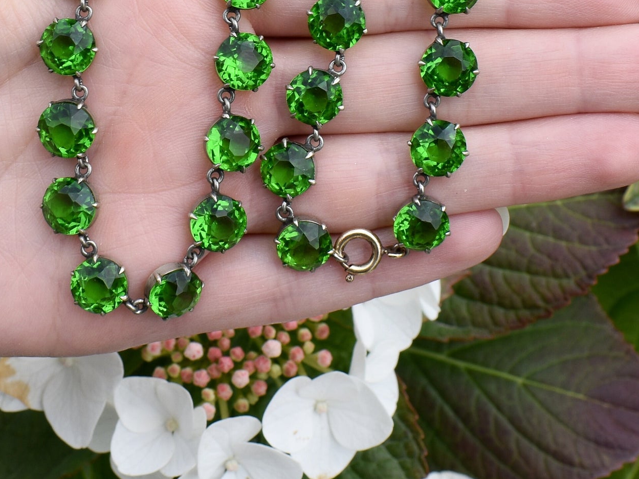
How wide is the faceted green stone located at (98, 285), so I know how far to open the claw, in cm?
1.1

